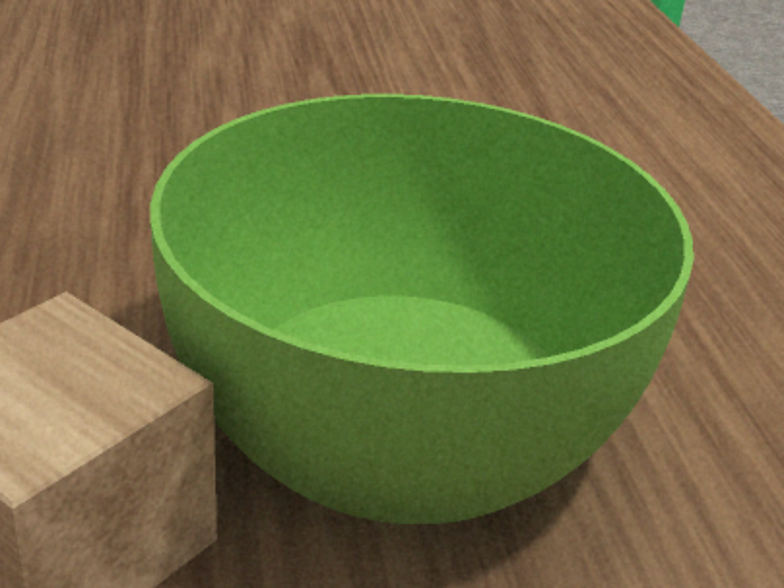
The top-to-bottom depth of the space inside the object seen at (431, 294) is 62 mm.
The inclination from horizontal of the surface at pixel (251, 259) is 69°.
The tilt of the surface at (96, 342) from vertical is 90°.
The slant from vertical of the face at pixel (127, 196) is 90°.
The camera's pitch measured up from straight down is 56°.
